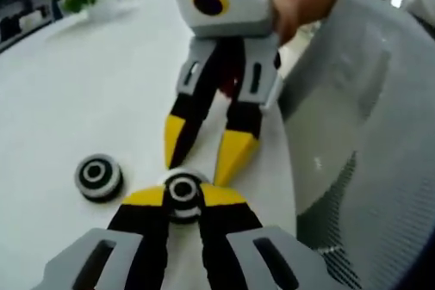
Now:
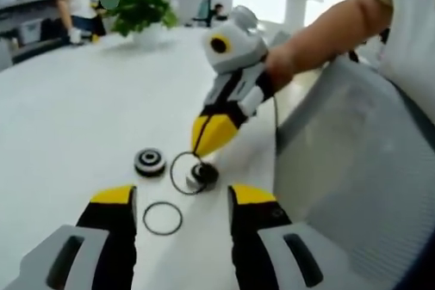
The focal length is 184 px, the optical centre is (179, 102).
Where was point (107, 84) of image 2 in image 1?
[54, 70]
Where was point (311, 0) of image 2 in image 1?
out of view
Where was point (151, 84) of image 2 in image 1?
[104, 58]
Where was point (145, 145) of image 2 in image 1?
[94, 146]
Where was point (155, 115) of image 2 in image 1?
[108, 98]
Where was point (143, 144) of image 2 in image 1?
[91, 145]
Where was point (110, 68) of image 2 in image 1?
[61, 50]
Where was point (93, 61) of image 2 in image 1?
[45, 47]
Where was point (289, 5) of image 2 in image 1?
out of view
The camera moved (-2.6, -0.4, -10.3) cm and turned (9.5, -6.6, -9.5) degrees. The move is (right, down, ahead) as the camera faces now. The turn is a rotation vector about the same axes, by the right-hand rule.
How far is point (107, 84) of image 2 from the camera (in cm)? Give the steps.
In image 1: (54, 70)
Lens distortion: too large to triangulate
Estimated depth ≈ 47.8 cm
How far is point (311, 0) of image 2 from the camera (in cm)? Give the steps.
In image 1: out of view, so can't triangulate
Estimated depth ≈ 338.5 cm
